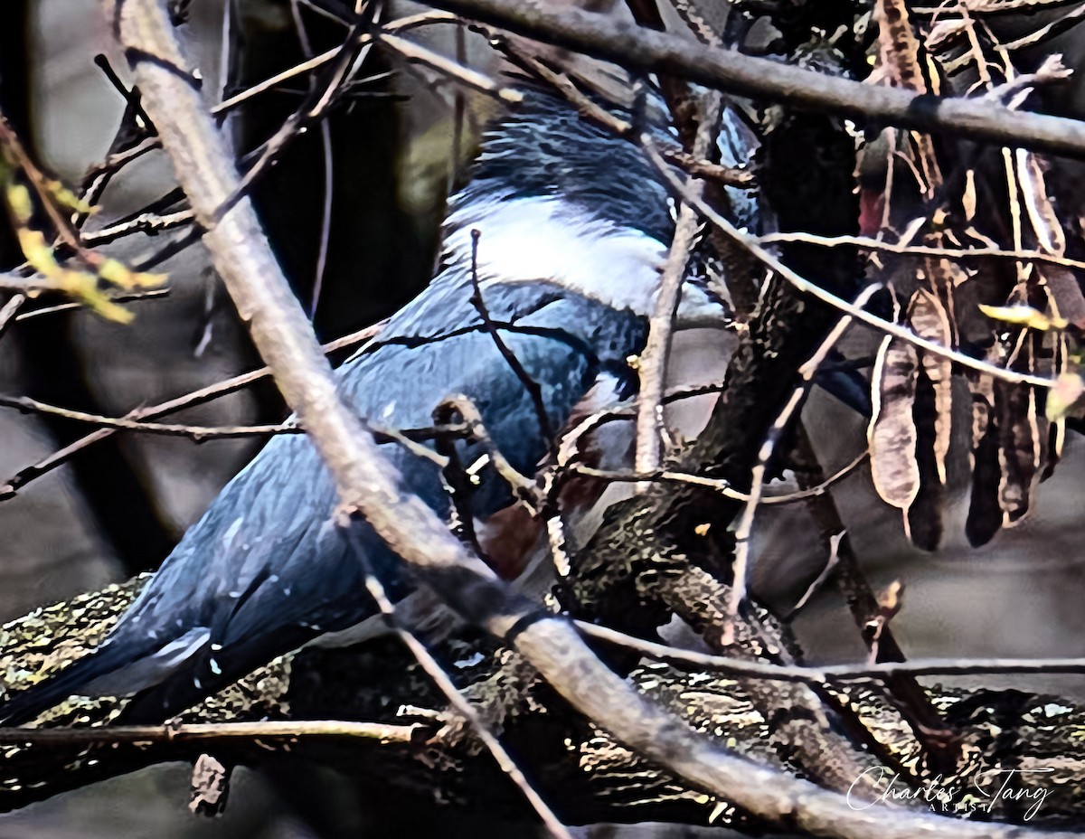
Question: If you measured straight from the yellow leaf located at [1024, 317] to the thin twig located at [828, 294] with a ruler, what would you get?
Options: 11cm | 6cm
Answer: 11cm

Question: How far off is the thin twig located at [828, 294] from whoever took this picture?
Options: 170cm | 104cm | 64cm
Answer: 64cm

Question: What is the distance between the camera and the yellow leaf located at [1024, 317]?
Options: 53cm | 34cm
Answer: 53cm

